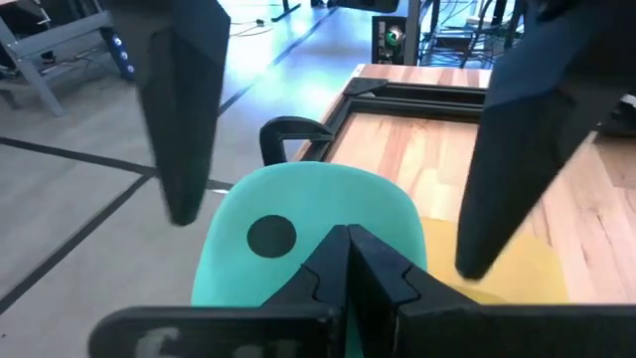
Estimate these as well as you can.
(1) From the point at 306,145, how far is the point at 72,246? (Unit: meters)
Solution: 1.60 m
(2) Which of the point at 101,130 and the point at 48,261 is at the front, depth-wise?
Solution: the point at 48,261
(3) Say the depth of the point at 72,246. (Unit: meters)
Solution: 1.47 m
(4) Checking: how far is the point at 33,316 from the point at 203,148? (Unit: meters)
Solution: 1.65 m
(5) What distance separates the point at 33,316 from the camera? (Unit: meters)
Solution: 1.22 m
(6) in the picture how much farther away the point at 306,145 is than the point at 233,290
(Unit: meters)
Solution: 0.29 m
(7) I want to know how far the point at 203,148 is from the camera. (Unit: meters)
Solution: 0.09 m
